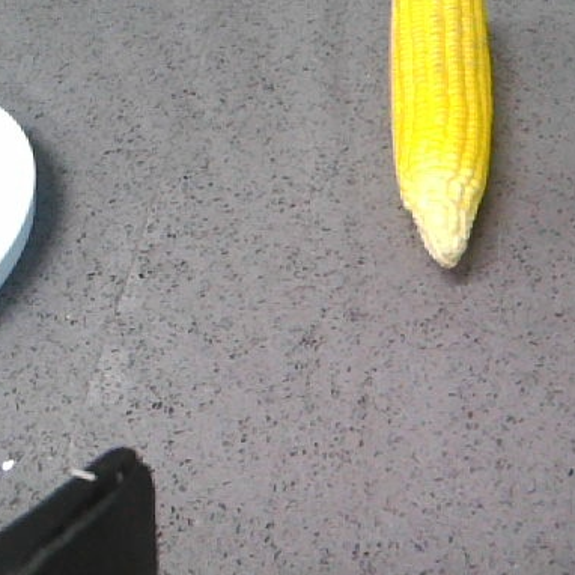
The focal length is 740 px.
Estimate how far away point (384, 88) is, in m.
0.398
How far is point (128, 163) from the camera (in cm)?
36.9
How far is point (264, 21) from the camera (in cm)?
43.5
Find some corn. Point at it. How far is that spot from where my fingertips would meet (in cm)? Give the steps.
Where the fingertips would meet: at (390, 496), depth ~ 11.7 cm
Corn: at (441, 91), depth ~ 32.5 cm
Forward = object depth - fingertip depth = 32.5 - 11.7 = 20.8 cm
Right of the fingertips ~ 2.8 cm
Down from the fingertips ~ -12.0 cm
Total distance = sqrt(forward**2 + right**2 + down**2) = sqrt(20.8**2 + 2.8**2 + (-12.0)**2) = 24.2 cm
